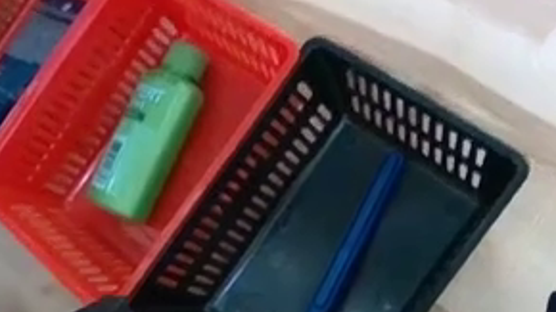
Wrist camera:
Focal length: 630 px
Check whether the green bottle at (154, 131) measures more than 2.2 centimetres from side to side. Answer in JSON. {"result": true}
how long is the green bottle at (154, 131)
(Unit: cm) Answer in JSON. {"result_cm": 9.9}
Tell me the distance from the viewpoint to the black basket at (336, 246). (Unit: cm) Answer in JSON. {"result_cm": 31.0}
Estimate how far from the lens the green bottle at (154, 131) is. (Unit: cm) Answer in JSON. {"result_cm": 32.7}
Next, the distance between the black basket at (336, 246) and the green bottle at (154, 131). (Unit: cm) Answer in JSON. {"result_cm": 11.2}
